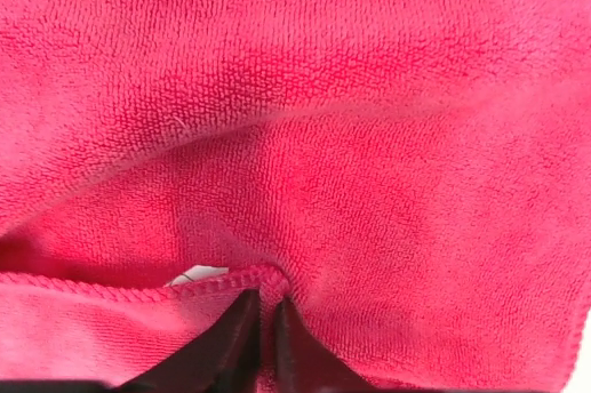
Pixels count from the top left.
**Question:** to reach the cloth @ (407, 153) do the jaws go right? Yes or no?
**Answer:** Yes

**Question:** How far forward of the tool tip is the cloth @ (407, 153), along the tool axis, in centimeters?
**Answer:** 2.3 centimeters

